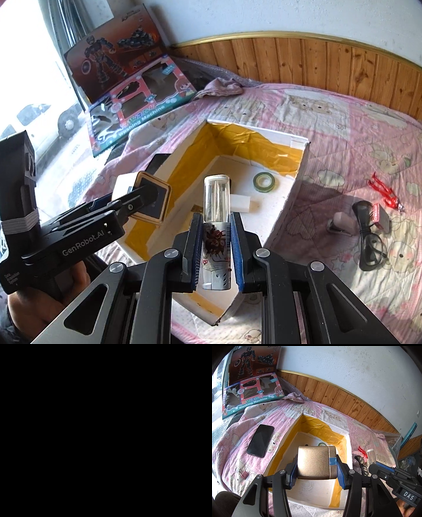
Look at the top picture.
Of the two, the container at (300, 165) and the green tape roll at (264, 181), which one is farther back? the green tape roll
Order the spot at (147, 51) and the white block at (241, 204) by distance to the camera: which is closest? the white block at (241, 204)
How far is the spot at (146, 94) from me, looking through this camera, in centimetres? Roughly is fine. 67 cm
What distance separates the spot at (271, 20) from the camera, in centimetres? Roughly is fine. 43 cm
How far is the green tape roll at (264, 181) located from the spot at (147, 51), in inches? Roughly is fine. 30 in
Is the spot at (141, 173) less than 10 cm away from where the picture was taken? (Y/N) N
